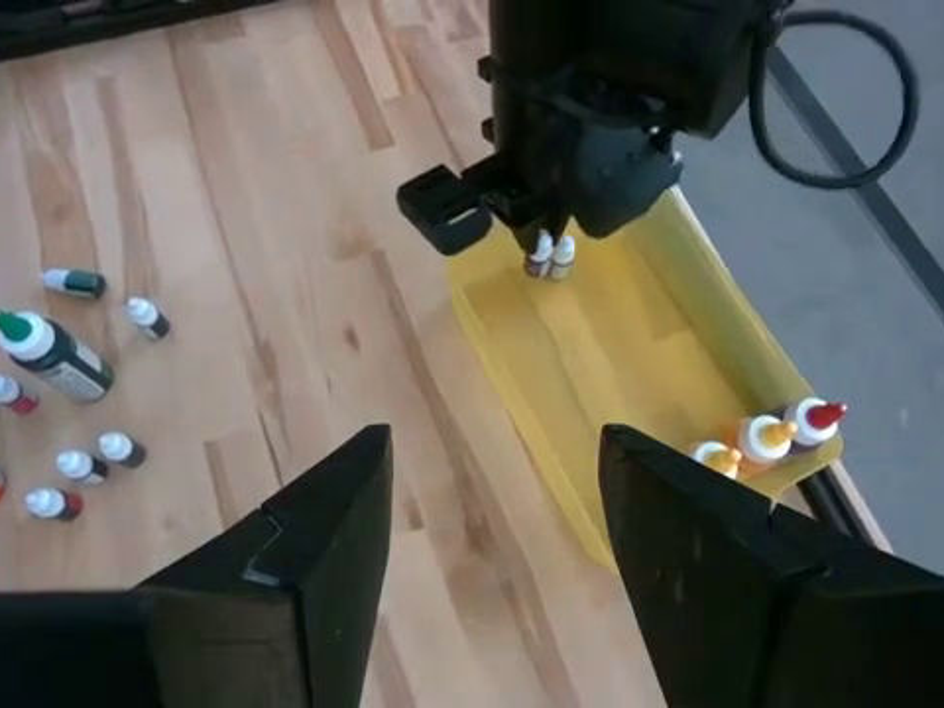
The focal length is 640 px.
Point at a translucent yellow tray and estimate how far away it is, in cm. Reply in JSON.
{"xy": [634, 345], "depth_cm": 51.4}
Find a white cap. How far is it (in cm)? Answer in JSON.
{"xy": [113, 441], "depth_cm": 42.6}
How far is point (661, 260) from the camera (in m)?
0.530
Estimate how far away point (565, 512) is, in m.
0.457
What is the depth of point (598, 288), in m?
0.531
